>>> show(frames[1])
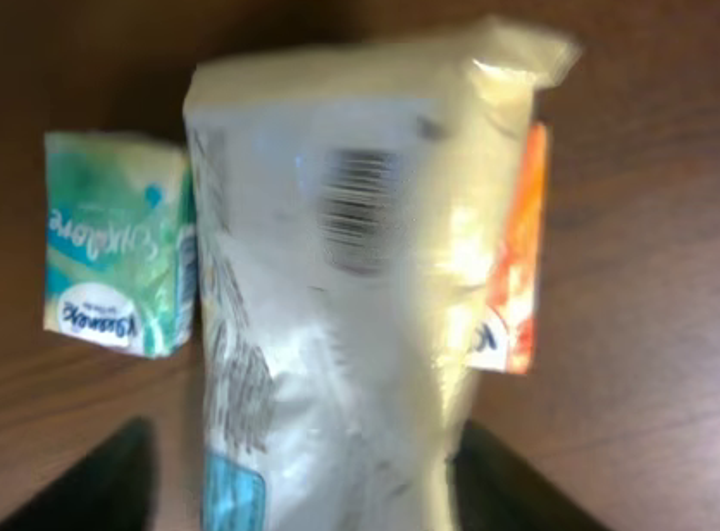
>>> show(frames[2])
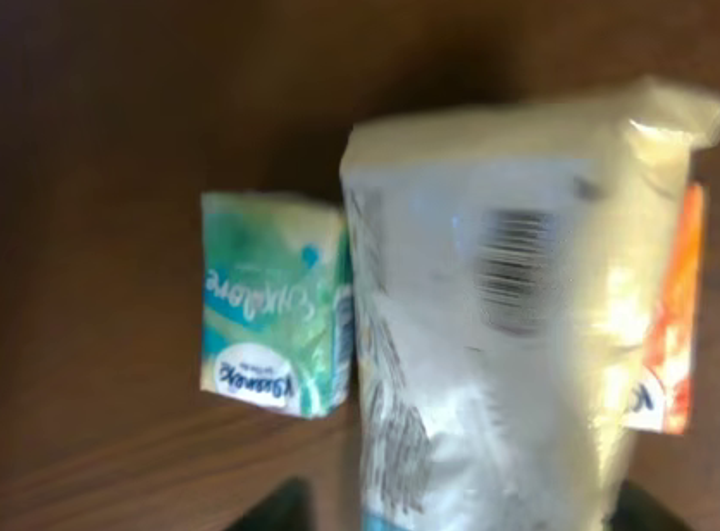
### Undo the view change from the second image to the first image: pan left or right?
left

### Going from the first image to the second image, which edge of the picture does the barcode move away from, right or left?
left

